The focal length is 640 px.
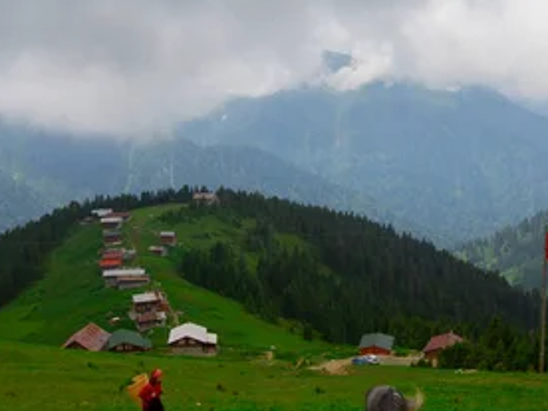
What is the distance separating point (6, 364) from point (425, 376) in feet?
108

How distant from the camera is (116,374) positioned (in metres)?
47.8

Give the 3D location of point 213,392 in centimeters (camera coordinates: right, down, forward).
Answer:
(-381, 1168, 4047)

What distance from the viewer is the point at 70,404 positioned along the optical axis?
105 ft

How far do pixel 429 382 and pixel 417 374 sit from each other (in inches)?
502

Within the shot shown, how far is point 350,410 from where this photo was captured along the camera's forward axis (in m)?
29.4

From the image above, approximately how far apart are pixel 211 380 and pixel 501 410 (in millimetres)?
26271

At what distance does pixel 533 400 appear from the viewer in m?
31.5

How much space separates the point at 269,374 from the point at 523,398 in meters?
31.3

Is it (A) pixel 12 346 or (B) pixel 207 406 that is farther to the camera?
(A) pixel 12 346

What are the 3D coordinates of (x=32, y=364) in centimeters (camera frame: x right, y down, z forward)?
(-1915, 1260, 5098)

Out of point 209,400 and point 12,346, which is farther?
point 12,346

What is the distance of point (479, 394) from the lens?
3439cm

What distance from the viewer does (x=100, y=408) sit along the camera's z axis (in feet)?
99.6

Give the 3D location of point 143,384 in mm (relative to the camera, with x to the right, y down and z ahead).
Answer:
(-4325, 5929, 21401)

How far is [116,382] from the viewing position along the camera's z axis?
42360 mm

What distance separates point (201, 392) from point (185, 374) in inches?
530

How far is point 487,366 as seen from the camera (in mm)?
80808

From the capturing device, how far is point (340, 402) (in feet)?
112

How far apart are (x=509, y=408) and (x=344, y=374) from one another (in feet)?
115
